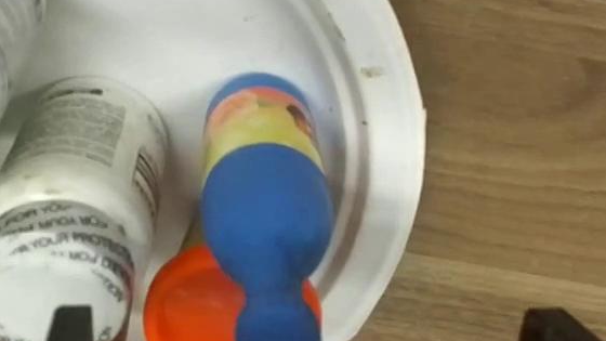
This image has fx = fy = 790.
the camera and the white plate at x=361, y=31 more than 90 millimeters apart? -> Yes
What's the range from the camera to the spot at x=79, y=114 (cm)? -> About 21.8 centimeters
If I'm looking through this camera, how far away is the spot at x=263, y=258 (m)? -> About 0.185 meters
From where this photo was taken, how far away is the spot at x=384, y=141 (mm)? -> About 241 millimeters
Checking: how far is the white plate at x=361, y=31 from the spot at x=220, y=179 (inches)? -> About 2.3 inches
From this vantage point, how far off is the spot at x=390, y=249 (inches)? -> About 10.3 inches
